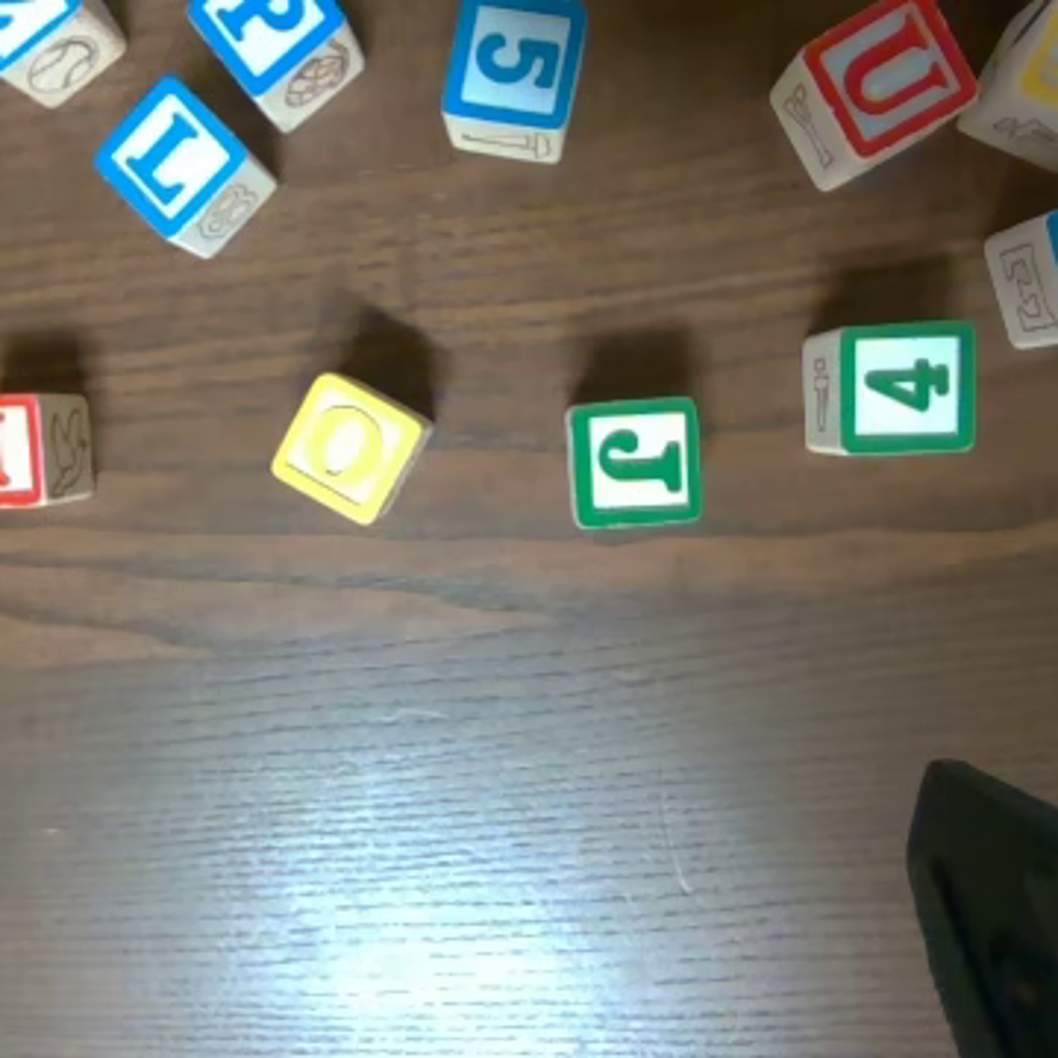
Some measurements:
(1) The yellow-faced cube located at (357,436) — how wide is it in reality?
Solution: Roughly 31 millimeters
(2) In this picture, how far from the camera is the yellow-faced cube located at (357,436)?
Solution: Roughly 239 millimeters
